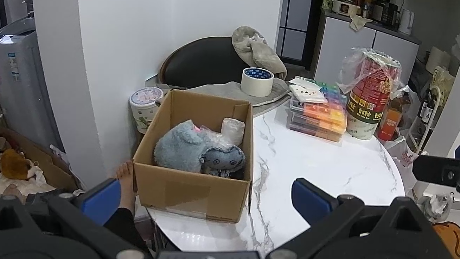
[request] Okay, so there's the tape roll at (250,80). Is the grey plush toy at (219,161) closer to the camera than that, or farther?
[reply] closer
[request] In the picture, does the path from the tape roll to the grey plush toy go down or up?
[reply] down
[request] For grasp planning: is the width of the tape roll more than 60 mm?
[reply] yes
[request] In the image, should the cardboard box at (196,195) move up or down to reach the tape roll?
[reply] up
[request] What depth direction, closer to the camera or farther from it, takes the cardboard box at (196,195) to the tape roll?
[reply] farther
